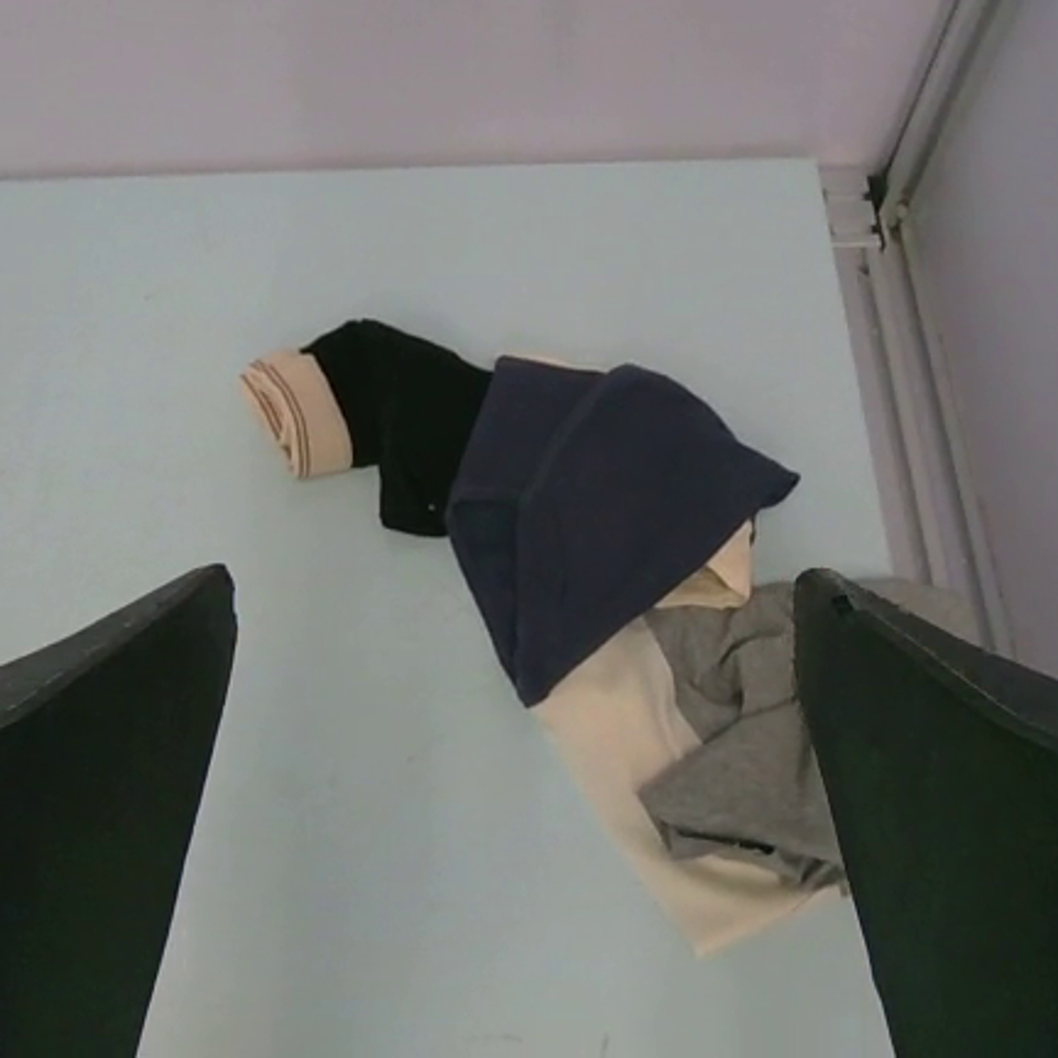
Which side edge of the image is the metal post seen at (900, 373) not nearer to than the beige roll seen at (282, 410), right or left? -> left
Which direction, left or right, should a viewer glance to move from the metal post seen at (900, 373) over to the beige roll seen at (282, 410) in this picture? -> left
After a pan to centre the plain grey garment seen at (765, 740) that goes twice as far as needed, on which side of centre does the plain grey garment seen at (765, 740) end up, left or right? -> left
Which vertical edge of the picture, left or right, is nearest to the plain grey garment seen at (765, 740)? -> right
